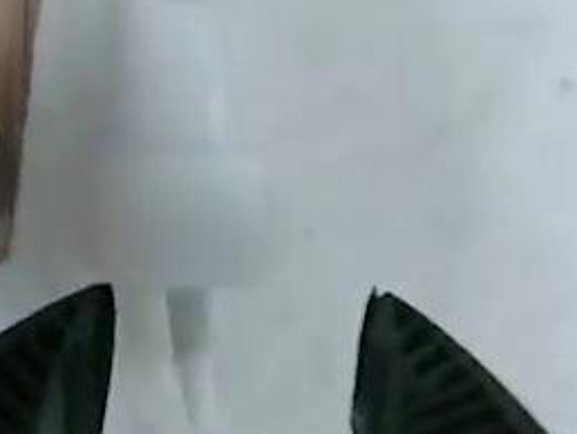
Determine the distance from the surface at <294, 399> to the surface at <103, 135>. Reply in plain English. I get 5.2 centimetres.
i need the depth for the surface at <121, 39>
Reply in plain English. Close to 15.9 centimetres.
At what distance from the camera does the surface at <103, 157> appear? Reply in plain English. About 15.8 centimetres.
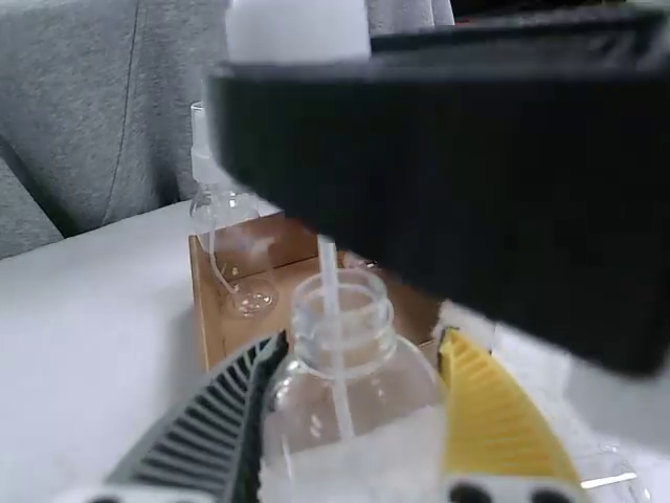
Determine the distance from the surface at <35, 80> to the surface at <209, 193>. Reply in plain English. I get 22.8 centimetres.
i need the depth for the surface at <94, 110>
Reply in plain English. Close to 42.5 centimetres.
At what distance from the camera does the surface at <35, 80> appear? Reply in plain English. About 39.7 centimetres.
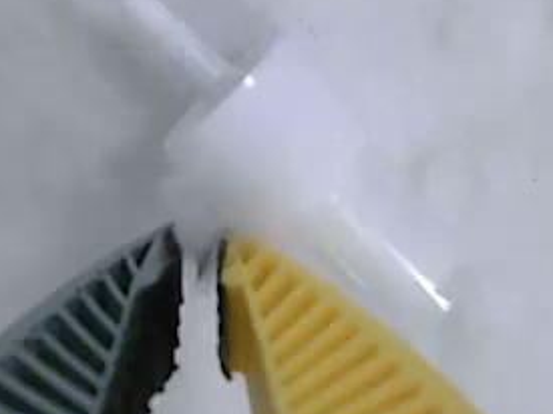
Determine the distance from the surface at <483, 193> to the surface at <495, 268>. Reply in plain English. I get 1.2 centimetres.
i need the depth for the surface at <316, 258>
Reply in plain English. Close to 13.2 centimetres.
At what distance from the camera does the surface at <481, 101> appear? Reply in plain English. About 13.2 centimetres.
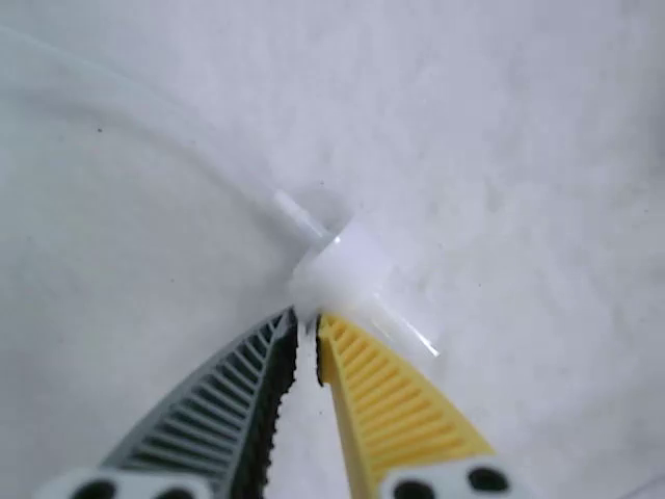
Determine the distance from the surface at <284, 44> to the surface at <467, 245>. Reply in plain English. I get 7.6 centimetres.
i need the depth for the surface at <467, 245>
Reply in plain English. Close to 13.2 centimetres.
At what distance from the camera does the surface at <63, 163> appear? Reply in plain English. About 14.3 centimetres.
